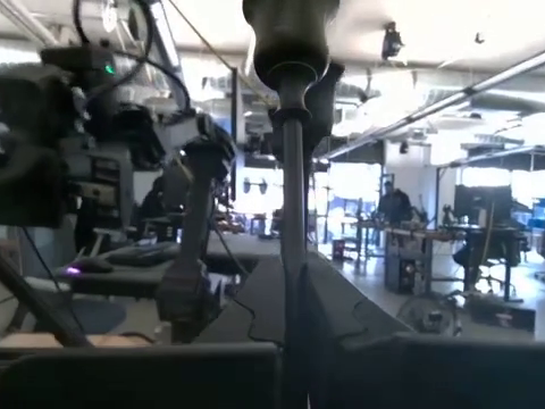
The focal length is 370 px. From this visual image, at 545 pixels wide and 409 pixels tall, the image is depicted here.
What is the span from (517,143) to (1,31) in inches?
253.95

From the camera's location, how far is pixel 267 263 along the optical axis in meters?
0.097

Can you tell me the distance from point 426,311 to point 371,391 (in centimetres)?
280.8

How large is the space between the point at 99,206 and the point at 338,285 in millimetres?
232

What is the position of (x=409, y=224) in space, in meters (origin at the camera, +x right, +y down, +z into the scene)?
(1.789, 0.261, 4.913)

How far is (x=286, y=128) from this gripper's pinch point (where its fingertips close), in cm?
4.2

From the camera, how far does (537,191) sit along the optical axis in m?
5.143

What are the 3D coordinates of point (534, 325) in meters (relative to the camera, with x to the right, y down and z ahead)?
(2.455, 1.137, 3.554)

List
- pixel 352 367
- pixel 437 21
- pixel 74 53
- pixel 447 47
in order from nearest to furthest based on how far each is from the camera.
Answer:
1. pixel 352 367
2. pixel 74 53
3. pixel 437 21
4. pixel 447 47

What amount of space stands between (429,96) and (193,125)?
472.5 centimetres

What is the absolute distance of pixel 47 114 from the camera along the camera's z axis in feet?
0.868

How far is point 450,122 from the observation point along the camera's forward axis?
16.536 ft

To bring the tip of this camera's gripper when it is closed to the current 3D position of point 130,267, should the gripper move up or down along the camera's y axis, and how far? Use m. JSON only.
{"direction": "down", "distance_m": 0.174}

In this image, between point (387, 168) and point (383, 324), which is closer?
point (383, 324)

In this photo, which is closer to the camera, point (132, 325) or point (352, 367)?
point (352, 367)

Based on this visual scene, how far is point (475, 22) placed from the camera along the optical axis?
3.565m

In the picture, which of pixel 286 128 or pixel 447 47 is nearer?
pixel 286 128

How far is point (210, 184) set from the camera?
62.2 centimetres

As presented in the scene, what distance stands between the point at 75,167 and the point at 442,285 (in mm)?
4735

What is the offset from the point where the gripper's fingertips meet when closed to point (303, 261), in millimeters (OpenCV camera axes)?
(4, -4, -13)

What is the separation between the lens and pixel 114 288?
0.970 metres

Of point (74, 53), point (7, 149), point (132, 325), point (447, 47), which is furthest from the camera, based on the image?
point (447, 47)

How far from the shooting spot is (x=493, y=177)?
5153mm

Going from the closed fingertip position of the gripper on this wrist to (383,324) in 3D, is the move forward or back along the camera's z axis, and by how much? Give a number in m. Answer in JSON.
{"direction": "back", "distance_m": 0.044}

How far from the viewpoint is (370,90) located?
4.558 metres

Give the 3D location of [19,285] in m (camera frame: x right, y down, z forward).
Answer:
(-0.381, 0.123, 0.527)

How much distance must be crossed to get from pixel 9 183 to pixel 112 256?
0.975 m
